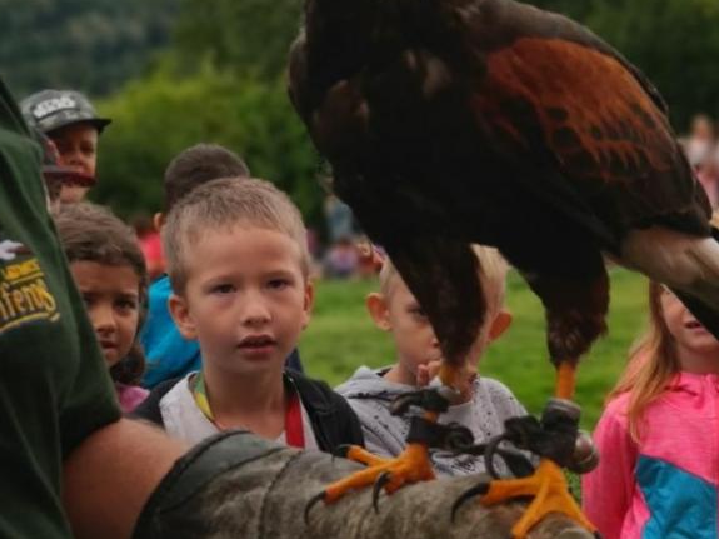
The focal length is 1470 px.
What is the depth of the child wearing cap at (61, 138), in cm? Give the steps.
Edges: (65, 89), (65, 202)
Physical span ≈ 32.4 cm
Span in pixels = 202 − 89 = 113 px
Depth = focal length × physical span ÷ span in pixels = 1470 × 32.4 ÷ 113 = 421.5 cm
